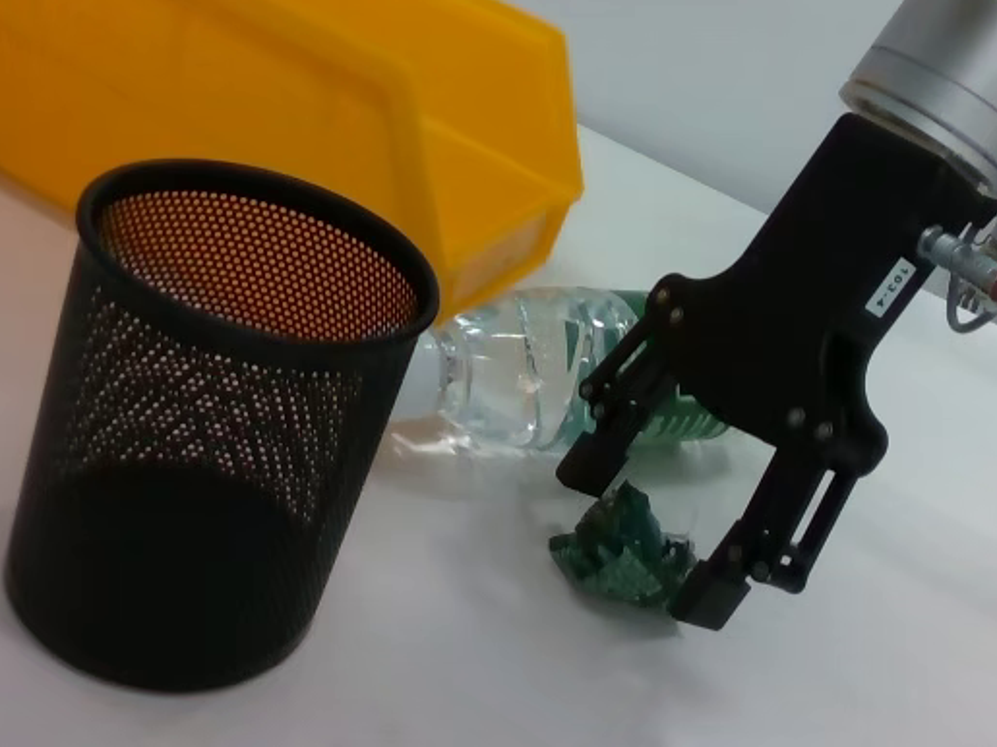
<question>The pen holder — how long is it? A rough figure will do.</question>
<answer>About 5 inches</answer>
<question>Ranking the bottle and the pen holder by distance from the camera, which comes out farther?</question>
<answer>The bottle</answer>
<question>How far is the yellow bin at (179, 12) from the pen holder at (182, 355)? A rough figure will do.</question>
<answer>About 8 inches</answer>
